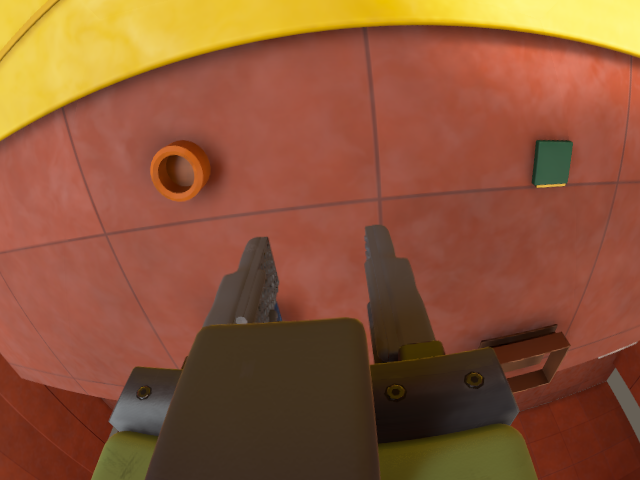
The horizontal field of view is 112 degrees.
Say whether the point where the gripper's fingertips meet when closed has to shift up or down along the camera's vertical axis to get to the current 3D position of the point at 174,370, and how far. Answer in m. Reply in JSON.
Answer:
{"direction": "down", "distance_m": 0.026}

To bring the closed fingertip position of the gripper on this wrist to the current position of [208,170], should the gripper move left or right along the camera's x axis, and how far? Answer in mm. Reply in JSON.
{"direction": "left", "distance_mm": 99}

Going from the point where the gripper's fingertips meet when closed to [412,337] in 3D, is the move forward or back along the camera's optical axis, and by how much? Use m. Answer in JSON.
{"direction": "back", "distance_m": 0.071}

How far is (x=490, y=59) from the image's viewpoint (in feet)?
0.726

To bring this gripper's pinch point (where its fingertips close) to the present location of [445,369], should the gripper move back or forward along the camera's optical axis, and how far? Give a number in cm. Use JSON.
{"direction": "back", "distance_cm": 9.3}

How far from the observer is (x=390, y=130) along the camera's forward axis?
259mm

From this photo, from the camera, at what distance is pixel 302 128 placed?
0.854 feet

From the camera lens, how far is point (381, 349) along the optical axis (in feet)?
0.286

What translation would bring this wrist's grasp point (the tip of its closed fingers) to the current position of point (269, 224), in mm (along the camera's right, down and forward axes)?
(-48, -22, 149)

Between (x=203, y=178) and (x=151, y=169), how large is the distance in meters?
0.050

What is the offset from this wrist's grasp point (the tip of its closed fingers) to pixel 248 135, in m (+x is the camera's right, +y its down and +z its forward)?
(-0.061, -0.096, 0.105)

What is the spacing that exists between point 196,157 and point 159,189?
4.8 cm

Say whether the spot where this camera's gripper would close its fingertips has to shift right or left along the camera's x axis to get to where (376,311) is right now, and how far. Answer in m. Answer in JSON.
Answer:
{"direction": "right", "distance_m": 0.018}

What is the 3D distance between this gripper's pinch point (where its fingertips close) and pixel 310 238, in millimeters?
156

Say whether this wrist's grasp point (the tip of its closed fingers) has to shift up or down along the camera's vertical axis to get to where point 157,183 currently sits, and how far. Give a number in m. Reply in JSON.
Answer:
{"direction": "up", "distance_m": 0.058}

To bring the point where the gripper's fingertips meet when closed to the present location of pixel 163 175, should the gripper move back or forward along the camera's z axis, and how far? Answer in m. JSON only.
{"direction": "forward", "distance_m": 0.112}

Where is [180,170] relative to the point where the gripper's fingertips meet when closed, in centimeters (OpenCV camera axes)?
(-12.8, -7.1, 11.8)

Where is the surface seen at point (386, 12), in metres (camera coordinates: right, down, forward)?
(0.049, -0.166, 0.195)

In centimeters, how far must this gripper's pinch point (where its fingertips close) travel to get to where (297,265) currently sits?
17.4

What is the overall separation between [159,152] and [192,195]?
0.159ft
